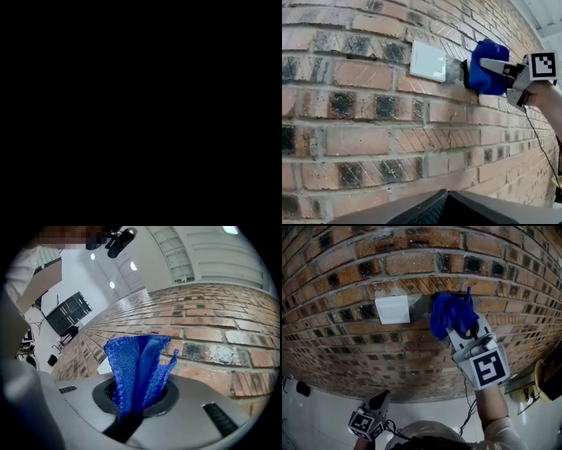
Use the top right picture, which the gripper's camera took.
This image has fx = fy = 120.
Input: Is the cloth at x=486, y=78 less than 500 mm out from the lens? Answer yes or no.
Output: Yes.
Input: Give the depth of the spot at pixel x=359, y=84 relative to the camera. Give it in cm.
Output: 22.6 cm.
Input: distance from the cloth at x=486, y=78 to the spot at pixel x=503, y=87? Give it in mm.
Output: 54 mm.
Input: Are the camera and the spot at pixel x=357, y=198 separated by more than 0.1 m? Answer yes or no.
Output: Yes.
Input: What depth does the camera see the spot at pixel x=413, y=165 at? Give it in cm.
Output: 24.4 cm.
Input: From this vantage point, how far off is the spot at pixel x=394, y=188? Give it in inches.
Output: 8.6 in.
